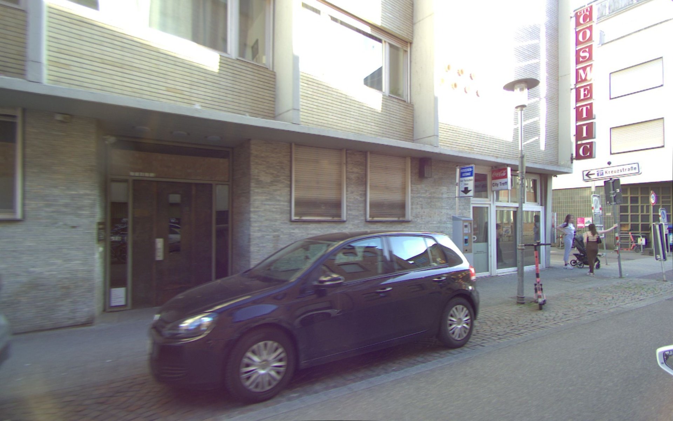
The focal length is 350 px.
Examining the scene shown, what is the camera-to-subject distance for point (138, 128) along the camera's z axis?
6.17 meters

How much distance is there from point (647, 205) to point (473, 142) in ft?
57.2

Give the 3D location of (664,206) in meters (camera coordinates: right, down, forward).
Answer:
(18.47, -0.38, 19.59)

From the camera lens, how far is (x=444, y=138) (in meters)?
8.86

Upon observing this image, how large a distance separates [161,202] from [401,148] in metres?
5.13

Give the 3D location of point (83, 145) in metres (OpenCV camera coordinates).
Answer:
(-3.90, -1.00, 5.27)

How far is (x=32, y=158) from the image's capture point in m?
4.94

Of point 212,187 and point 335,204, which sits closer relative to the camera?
point 212,187

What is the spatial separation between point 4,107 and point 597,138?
25508 mm

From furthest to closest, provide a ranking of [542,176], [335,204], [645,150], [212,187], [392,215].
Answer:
1. [645,150]
2. [542,176]
3. [392,215]
4. [335,204]
5. [212,187]

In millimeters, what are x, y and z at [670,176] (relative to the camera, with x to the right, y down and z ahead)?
(17146, -1808, 17848)

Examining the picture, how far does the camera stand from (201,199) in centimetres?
692

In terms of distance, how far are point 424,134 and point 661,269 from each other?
30.1ft

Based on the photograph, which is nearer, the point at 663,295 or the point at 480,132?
the point at 663,295

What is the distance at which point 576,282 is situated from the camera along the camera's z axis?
895cm

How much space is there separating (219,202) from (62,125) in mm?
3661

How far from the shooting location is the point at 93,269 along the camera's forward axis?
18.2 ft

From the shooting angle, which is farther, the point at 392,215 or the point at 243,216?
the point at 392,215

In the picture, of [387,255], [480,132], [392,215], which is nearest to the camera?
[387,255]

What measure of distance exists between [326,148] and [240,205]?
2.22 meters

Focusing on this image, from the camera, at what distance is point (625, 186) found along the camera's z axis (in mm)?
20110

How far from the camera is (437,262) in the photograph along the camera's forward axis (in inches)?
174

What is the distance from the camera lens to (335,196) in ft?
25.0
